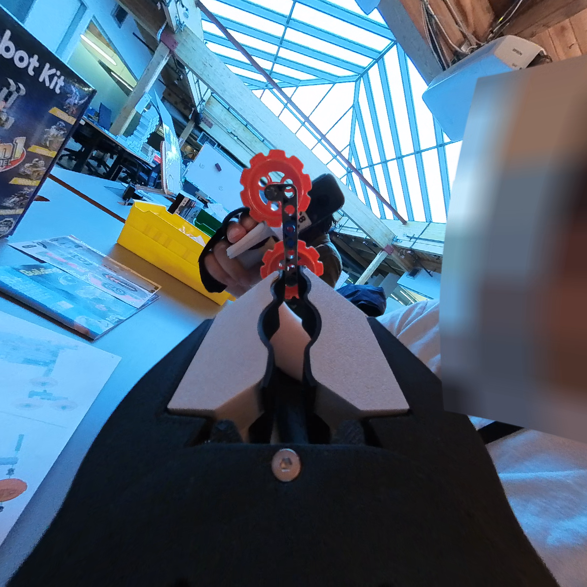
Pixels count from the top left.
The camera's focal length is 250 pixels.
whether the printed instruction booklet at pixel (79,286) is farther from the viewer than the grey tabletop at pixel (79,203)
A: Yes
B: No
B
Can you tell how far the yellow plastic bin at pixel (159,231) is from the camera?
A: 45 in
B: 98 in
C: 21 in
C
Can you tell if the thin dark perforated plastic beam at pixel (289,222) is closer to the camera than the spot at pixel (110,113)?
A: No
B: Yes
B
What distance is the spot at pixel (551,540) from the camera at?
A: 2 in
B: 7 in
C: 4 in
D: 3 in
B
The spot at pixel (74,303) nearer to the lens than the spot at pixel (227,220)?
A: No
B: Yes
A
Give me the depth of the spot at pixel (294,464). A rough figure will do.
2 in
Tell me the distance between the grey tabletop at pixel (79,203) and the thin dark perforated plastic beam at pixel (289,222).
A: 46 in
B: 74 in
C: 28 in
C
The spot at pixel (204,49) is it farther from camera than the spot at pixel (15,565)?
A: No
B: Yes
B
